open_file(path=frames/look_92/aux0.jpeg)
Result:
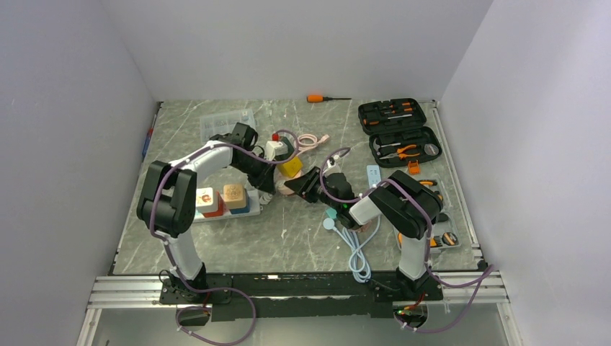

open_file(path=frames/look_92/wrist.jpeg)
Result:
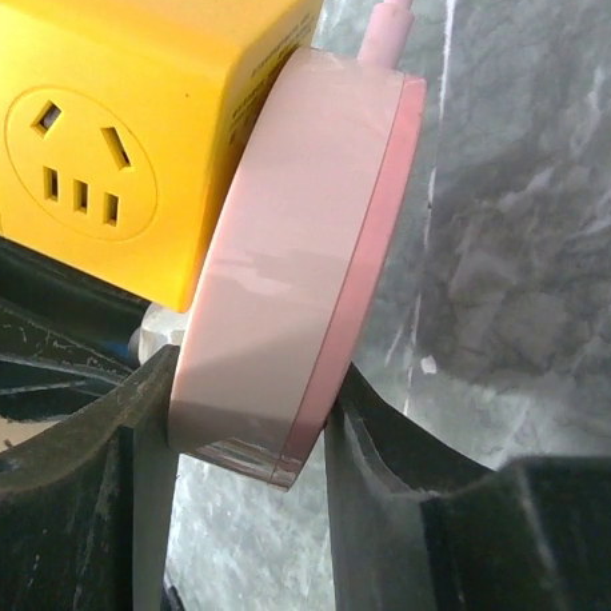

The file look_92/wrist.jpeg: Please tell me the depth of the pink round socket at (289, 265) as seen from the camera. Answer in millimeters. 98 mm
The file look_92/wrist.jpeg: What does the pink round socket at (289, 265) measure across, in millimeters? 28 mm
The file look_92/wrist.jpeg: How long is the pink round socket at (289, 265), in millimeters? 83 mm
